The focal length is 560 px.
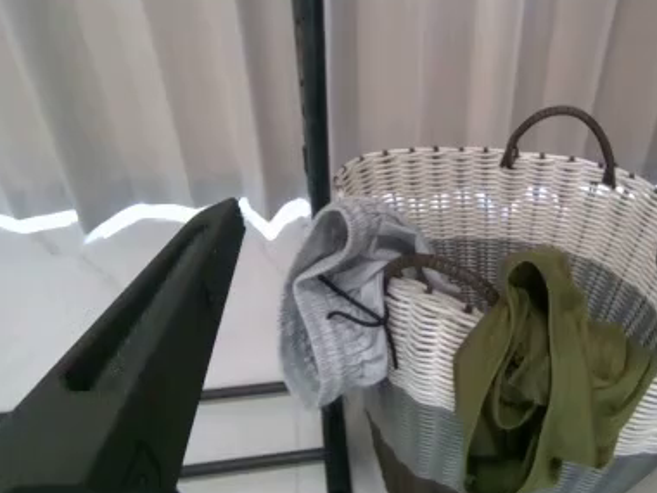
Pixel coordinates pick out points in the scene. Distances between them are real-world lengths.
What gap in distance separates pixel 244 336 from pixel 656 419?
31.30 inches

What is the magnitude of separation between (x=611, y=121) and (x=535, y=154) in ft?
2.632

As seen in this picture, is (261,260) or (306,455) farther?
(261,260)

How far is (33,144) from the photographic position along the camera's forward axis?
4.550 feet

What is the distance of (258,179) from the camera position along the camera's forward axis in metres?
1.395

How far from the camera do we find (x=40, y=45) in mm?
1231

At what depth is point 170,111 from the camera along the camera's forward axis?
1.326 meters

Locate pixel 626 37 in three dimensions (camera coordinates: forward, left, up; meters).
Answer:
(1.210, -0.697, 0.492)

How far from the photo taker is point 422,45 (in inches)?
48.23

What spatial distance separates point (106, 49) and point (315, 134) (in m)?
0.833

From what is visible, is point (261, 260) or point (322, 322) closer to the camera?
point (322, 322)

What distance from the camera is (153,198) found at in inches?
58.29

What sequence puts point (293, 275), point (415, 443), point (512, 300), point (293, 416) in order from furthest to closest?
point (293, 416) > point (415, 443) > point (293, 275) > point (512, 300)

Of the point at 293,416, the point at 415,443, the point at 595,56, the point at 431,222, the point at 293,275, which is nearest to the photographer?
the point at 293,275

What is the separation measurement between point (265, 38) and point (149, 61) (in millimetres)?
258

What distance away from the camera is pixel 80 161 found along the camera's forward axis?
1376 millimetres

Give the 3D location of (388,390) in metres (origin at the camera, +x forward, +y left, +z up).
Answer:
(0.618, -0.067, -0.158)

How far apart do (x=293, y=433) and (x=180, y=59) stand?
829 mm

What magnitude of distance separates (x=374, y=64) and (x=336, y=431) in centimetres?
80.5

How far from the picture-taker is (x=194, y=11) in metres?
1.210

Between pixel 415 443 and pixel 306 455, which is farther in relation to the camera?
pixel 306 455

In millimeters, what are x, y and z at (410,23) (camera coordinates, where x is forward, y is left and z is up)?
(1206, -181, 491)

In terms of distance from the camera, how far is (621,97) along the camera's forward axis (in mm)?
1300
